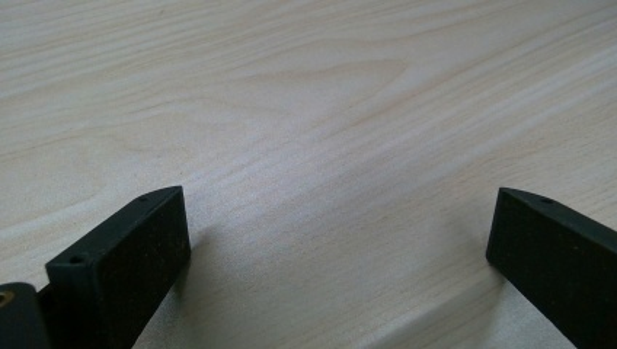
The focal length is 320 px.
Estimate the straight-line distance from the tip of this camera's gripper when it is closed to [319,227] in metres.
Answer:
0.035

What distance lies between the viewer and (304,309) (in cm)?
12.8

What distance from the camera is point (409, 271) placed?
0.135 metres

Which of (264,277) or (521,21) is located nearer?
(264,277)

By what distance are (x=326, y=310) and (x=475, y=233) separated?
7.5cm

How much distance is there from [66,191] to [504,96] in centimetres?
23.9

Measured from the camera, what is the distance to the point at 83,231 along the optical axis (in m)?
0.144

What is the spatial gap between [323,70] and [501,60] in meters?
0.111

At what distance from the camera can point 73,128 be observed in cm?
17.1

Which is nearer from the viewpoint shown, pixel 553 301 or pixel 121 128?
pixel 553 301

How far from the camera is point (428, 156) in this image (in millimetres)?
162

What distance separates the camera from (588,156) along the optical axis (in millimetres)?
162

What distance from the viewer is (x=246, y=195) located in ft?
0.498

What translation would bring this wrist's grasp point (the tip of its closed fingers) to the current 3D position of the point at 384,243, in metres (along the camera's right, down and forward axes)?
(0.024, 0.023, 0.027)

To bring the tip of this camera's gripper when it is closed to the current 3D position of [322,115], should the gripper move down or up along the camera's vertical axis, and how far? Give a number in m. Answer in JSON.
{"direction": "up", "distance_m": 0.040}

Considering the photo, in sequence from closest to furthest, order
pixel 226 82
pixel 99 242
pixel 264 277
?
pixel 99 242, pixel 264 277, pixel 226 82

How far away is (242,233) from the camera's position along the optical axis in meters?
0.143

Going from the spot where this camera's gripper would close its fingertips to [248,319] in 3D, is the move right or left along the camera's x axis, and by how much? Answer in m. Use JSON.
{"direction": "left", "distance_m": 0.034}

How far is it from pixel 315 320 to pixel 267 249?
0.117 feet

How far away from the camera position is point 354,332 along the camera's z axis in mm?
124

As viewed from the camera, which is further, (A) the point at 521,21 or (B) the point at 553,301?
(A) the point at 521,21

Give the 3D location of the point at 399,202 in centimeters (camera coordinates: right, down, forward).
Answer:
(4.3, 1.3, 15.0)

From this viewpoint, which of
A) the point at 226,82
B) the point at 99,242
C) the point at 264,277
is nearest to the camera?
the point at 99,242

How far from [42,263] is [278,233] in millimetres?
103

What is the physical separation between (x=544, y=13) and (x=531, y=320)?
0.678 ft

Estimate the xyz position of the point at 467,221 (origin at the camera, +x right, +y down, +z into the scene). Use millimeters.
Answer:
(73, 22, 145)

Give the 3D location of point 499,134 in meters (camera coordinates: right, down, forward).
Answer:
(0.102, -0.022, 0.168)
